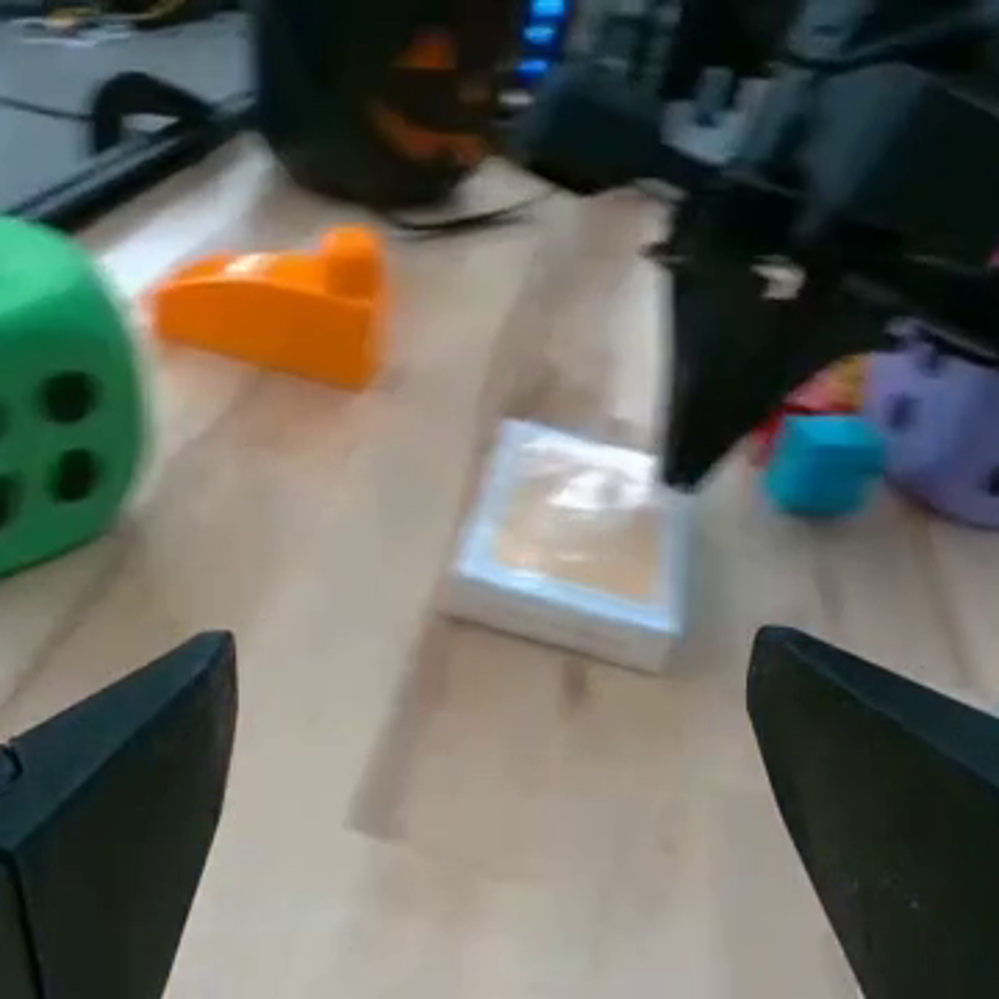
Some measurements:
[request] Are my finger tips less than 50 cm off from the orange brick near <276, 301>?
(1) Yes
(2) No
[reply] 1
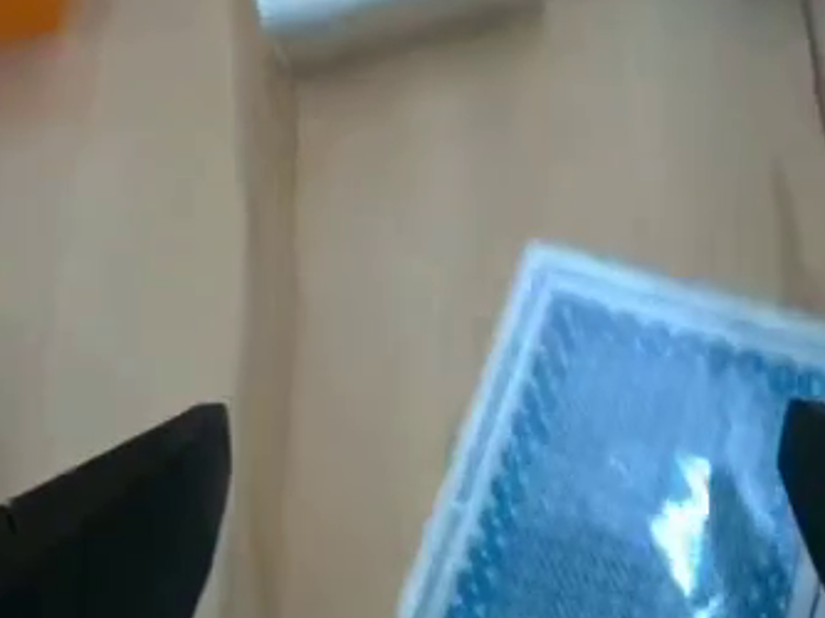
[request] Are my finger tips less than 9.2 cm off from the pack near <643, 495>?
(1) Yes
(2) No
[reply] 1
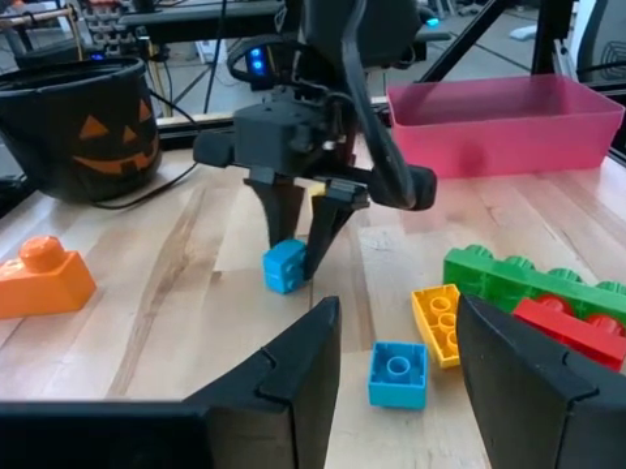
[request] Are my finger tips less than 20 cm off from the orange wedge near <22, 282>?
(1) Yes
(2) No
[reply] 2
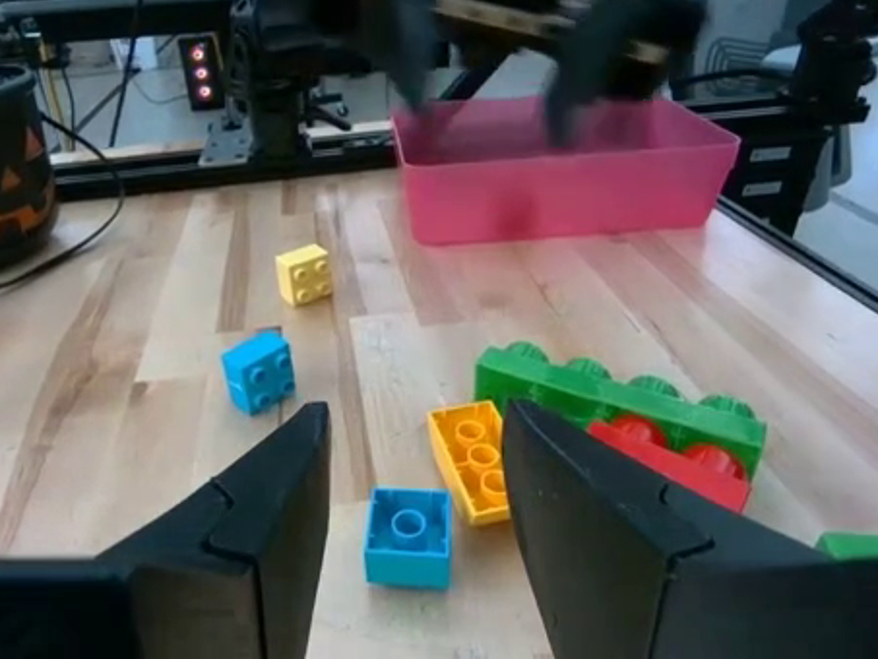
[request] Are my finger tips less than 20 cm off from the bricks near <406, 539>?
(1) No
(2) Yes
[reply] 2
